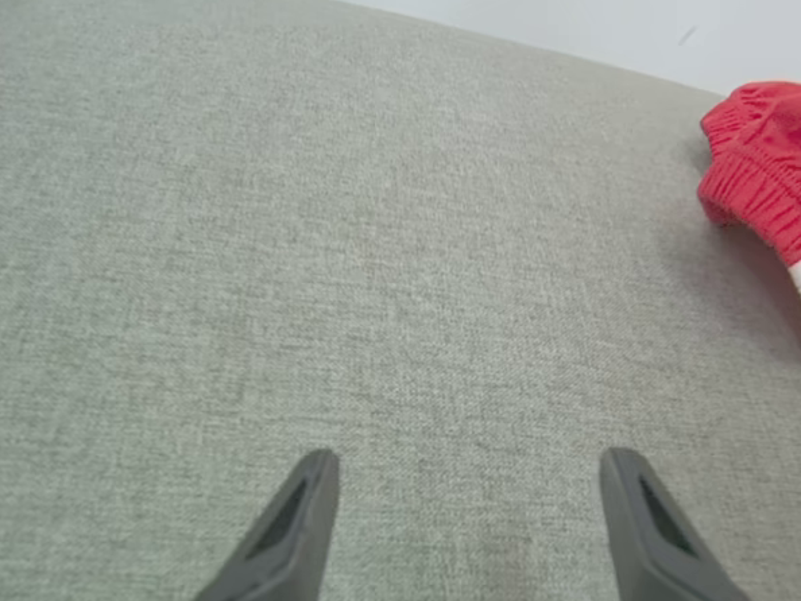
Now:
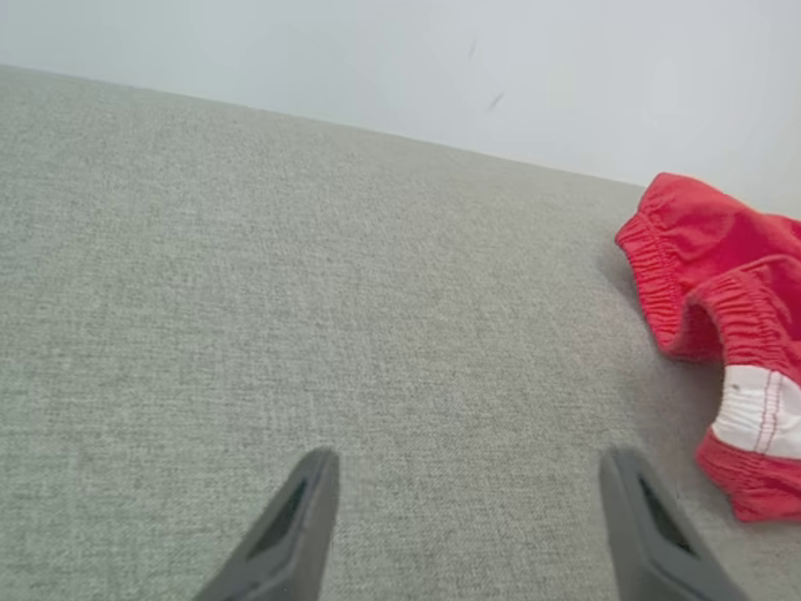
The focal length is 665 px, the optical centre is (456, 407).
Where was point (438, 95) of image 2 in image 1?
[631, 27]
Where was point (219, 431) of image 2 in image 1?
[509, 302]
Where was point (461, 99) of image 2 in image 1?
[654, 32]
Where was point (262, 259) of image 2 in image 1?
[520, 157]
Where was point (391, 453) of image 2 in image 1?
[663, 340]
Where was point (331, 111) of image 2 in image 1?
[521, 42]
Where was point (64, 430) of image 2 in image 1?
[380, 285]
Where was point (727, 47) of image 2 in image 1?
out of view
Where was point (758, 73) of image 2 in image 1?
out of view
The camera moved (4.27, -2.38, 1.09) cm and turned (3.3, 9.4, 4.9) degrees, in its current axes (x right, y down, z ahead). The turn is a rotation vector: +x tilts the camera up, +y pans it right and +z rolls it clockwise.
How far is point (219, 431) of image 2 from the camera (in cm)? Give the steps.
Same point in image 1: (509, 302)
Lens distortion: small
With the camera's turn undone = (509, 302) rotated by (-3.3, -9.4, -4.9) degrees = (392, 341)
Shift in x = 392 - 219 = 173 px
Pixels from centre = 392 - 456 = -64 px
Depth = (focal length · move right - pixels from centre · move ahead) / shift = (665 · 4.27 - (-64) · 1.09) / 173 = (2839.55 - (-69.76)) / 173 = 2909.31 / 173 = 16.8 cm
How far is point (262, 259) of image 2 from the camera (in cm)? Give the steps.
Same point in image 1: (520, 157)
Lens distortion: small
With the camera's turn undone = (520, 157) rotated by (-3.3, -9.4, -4.9) degrees = (391, 200)
Shift in x = 391 - 262 = 129 px
Pixels from centre = 391 - 456 = -65 px
Depth = (focal length · move right - pixels from centre · move ahead) / shift = (665 · 4.27 - (-65) · 1.09) / 129 = (2839.55 - (-70.85)) / 129 = 2910.4 / 129 = 22.6 cm
